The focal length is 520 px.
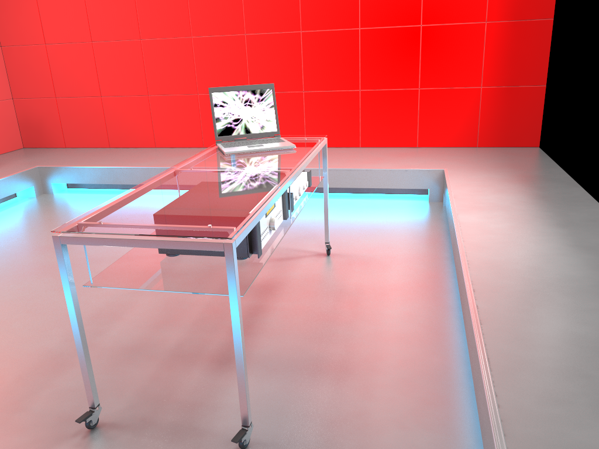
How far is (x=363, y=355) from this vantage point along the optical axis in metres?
2.03

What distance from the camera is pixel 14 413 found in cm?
180

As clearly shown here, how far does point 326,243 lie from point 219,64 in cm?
245

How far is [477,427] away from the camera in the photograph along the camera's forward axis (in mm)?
1637

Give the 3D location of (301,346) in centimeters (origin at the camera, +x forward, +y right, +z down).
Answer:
(211, 1, 50)

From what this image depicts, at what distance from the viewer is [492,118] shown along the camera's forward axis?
4.33m

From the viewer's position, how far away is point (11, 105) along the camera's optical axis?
522 cm

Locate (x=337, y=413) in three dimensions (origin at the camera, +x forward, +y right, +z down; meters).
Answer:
(1.73, 0.13, 0.63)

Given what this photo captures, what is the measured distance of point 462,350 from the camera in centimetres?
204

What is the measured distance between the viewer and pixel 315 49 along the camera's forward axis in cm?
445

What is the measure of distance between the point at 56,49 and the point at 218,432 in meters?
4.53

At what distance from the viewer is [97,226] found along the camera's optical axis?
151 cm

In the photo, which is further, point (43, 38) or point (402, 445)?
point (43, 38)

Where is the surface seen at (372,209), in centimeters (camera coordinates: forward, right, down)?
(377, 53, -11)

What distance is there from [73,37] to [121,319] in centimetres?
356

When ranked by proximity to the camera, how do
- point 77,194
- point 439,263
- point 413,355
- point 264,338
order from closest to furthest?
point 413,355 < point 264,338 < point 439,263 < point 77,194

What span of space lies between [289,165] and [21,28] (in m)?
4.17

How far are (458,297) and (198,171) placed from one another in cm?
133

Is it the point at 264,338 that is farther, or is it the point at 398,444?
the point at 264,338

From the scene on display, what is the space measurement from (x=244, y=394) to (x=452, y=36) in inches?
142

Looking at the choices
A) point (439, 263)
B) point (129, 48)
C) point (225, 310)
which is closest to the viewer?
point (225, 310)

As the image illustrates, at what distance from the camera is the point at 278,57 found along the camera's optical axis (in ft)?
14.9

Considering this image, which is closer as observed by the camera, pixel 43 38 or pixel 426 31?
pixel 426 31
